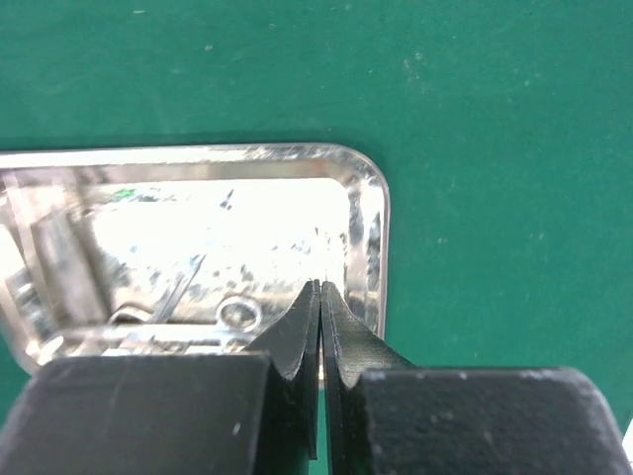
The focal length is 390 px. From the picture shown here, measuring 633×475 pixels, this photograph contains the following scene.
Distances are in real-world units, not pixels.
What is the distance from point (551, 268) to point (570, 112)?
0.300 feet

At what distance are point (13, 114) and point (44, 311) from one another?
12.8 centimetres

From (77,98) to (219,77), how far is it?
0.07 metres

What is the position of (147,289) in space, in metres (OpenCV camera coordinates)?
(-0.113, 0.029, 0.248)

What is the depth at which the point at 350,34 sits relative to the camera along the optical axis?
18.1 centimetres

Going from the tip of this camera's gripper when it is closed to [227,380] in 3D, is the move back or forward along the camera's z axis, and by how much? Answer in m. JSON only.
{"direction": "back", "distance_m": 0.117}

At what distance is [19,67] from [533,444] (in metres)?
0.26

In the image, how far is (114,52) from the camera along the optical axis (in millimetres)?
187

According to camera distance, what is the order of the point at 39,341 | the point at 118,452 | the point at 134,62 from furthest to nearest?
the point at 39,341 → the point at 134,62 → the point at 118,452

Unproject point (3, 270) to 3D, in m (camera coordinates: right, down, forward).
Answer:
(-0.203, 0.017, 0.243)

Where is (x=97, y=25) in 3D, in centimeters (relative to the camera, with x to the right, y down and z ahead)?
(-10.8, -10.4, 18.2)

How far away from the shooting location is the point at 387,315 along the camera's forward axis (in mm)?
252

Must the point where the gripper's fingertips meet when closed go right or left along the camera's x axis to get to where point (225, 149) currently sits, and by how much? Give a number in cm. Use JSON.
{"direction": "left", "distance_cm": 5.1}

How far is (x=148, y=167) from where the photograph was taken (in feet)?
0.69

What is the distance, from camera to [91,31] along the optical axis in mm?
183

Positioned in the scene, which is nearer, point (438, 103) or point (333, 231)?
point (438, 103)

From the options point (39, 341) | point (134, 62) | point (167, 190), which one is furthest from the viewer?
point (39, 341)

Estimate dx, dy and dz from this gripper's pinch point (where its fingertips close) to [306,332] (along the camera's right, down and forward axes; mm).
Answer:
(-3, 3, -56)

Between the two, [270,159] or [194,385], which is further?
[270,159]

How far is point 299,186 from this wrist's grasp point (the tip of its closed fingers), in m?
0.08

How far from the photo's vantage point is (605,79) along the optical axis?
0.610ft

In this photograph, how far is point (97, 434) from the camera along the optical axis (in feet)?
0.10

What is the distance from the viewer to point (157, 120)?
0.20 metres

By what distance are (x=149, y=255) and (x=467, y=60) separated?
206mm

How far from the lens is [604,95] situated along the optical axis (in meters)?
0.19
